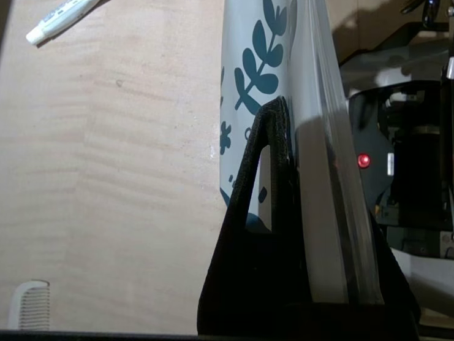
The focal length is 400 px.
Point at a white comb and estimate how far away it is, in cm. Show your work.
Pixel: (30, 304)
Edge pixels: (11, 304), (50, 305)
Size in the image = sqrt((50 - 11)**2 + (305 - 304)**2) = 39 px
Real size ~ 2.6 cm
Depth = focal length * real size / size in the image = 400 * 2.6 / 39 = 26.7 cm
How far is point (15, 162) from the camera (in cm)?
27.4
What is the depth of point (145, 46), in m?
0.281
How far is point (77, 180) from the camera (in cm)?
26.6
